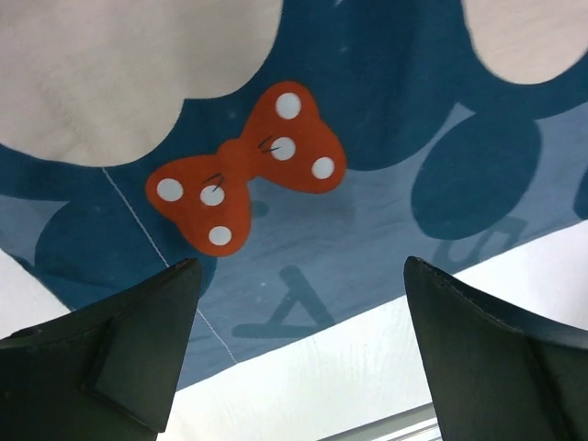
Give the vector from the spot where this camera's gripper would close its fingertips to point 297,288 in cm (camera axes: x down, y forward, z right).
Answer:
(1.5, 3.6, -0.2)

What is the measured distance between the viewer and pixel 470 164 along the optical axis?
0.170 meters

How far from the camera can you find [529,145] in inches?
6.83

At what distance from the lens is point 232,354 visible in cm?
19.9

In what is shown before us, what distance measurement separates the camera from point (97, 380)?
0.250 feet

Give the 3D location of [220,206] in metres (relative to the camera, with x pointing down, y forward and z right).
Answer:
(-0.006, 0.148, -0.032)

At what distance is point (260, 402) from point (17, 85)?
212mm

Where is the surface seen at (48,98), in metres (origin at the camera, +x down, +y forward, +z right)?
(-0.038, 0.111, -0.078)

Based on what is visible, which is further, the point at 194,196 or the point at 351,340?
the point at 351,340

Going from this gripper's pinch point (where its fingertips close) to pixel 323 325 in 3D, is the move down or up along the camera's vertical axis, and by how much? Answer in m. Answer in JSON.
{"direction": "down", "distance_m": 0.041}

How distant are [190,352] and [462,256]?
16.1 cm

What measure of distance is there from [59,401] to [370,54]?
0.439 ft

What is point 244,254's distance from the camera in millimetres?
165

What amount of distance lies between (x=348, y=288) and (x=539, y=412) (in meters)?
0.131

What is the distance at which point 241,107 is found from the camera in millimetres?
128

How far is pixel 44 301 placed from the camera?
0.492 feet

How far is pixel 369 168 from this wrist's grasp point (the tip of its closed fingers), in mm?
52

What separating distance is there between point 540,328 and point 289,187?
0.101 meters

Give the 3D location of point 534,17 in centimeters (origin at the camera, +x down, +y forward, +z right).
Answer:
(-7.9, 13.7, 9.1)

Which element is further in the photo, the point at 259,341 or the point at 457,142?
the point at 259,341

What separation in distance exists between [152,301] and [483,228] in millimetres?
173

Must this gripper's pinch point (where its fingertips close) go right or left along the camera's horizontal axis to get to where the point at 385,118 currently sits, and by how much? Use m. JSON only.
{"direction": "right", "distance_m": 0.034}

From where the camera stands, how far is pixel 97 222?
137 mm

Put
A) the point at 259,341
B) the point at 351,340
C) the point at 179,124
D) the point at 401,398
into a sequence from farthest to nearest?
the point at 401,398
the point at 351,340
the point at 259,341
the point at 179,124

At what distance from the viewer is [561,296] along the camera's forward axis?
262 mm

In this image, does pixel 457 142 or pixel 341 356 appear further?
pixel 341 356

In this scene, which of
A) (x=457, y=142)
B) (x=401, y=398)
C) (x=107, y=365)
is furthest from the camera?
(x=401, y=398)
